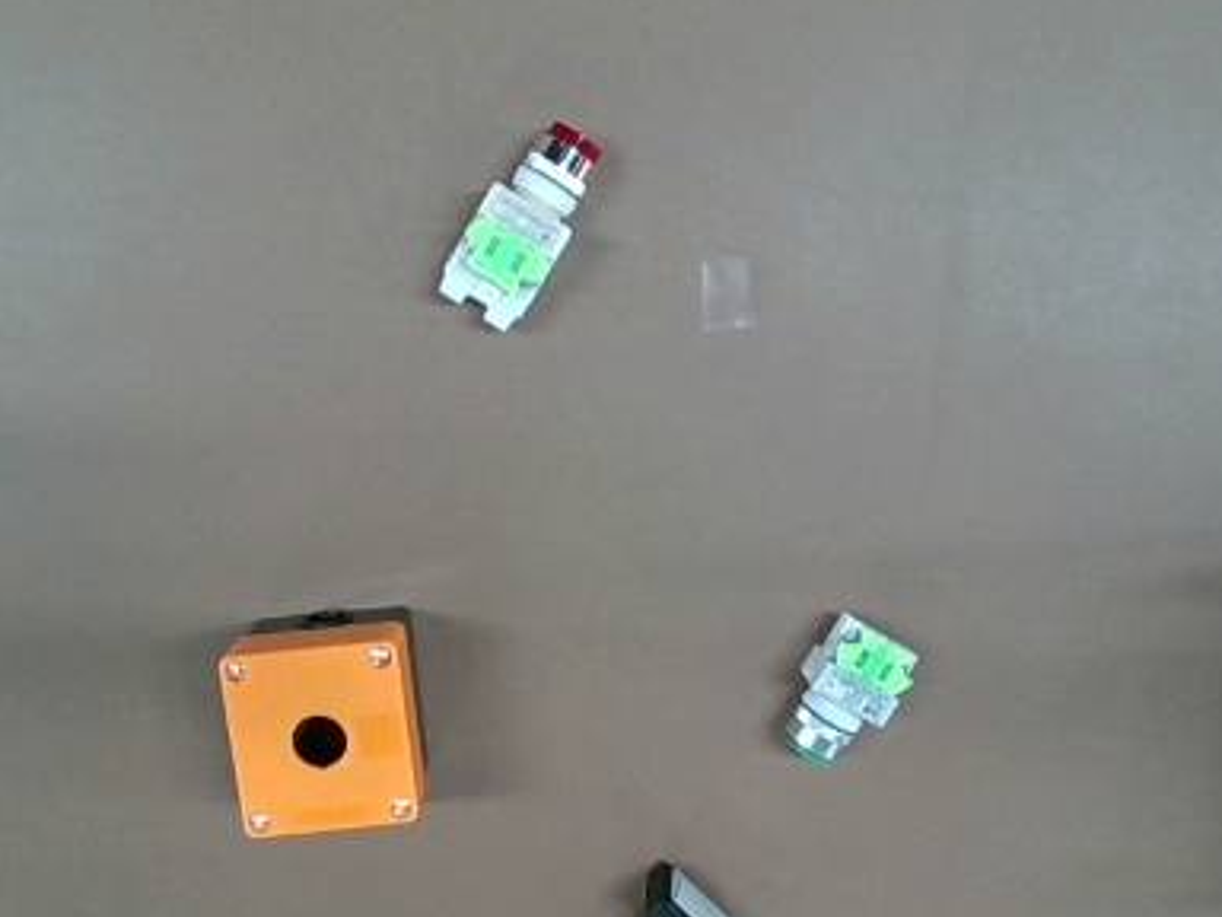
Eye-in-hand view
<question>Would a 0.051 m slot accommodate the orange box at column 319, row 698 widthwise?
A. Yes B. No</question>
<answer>B. No</answer>
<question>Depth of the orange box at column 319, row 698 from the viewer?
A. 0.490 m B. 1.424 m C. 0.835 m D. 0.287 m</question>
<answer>A. 0.490 m</answer>
